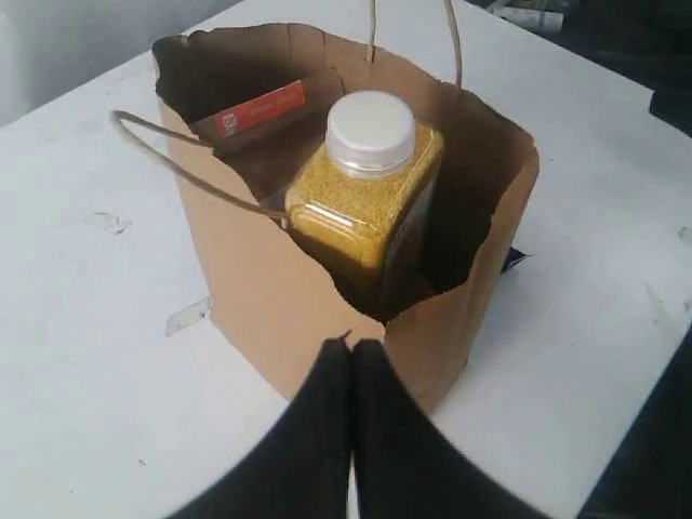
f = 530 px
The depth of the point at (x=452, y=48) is 78.8 cm.
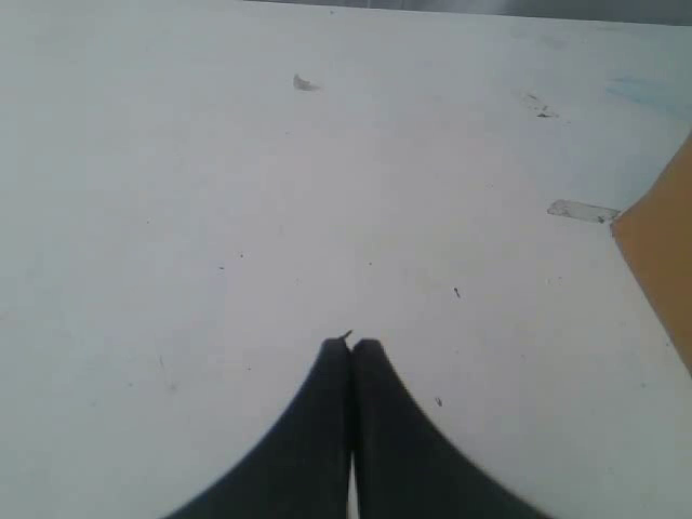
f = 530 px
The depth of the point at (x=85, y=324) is 27.1 cm.
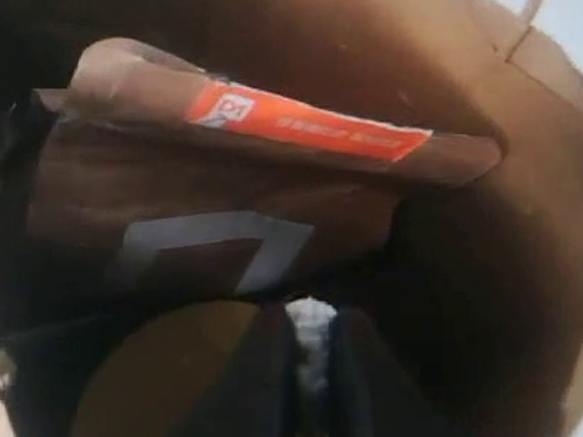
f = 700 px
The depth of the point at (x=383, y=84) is 23.2 cm.
